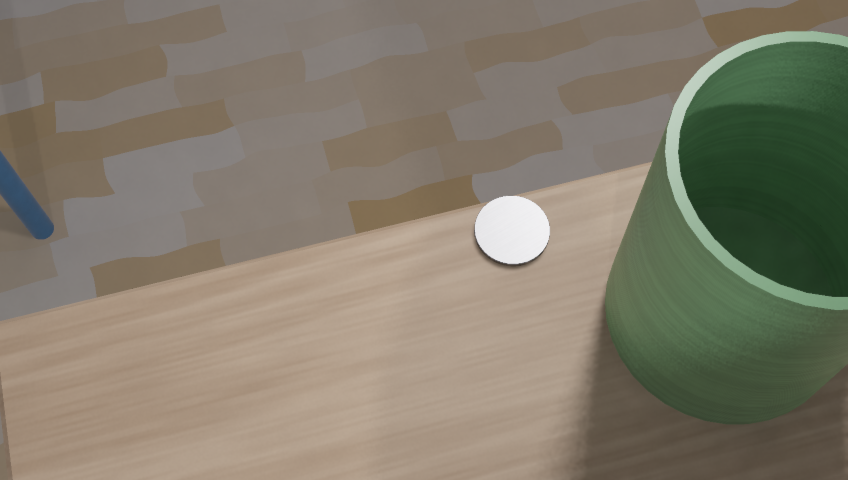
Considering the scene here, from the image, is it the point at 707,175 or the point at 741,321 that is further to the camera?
the point at 707,175

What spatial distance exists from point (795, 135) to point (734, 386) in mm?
73

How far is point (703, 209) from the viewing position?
357mm

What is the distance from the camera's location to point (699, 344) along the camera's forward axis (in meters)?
0.287

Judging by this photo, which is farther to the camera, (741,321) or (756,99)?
(756,99)

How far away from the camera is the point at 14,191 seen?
1220 millimetres

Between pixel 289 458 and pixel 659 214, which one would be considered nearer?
pixel 659 214

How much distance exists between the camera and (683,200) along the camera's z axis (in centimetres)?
25.5

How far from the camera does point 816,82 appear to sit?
288 mm

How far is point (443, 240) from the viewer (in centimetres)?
35.7

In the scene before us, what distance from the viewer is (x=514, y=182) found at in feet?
4.459

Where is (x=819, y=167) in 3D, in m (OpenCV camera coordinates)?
(0.113, -0.021, 0.318)

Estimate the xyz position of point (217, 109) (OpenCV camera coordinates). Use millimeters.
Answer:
(-261, -165, 1403)

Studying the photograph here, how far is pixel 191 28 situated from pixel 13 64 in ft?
0.759

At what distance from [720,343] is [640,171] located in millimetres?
100

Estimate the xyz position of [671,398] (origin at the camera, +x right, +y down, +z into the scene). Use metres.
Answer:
(0.073, 0.047, 0.328)

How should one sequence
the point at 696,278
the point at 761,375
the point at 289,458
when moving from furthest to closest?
the point at 289,458, the point at 761,375, the point at 696,278

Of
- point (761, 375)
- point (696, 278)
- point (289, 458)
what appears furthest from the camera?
point (289, 458)

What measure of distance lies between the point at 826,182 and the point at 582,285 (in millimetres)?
79

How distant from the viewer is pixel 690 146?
1.012 ft

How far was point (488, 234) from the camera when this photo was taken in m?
0.355

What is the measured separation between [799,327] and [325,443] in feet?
0.469

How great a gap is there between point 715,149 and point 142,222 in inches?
43.41
